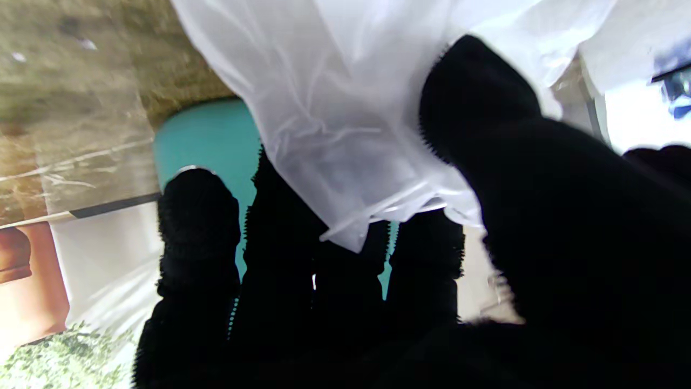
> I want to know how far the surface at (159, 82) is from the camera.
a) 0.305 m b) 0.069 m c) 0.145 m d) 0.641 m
c)
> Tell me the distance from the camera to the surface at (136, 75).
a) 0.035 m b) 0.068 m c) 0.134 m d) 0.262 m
c)
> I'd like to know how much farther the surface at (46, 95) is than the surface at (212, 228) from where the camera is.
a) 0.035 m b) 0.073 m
a)
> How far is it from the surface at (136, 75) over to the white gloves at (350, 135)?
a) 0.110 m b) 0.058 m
a)
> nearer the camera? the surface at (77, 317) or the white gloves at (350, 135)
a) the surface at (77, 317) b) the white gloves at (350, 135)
b)
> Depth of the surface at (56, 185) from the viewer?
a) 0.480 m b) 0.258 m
b)
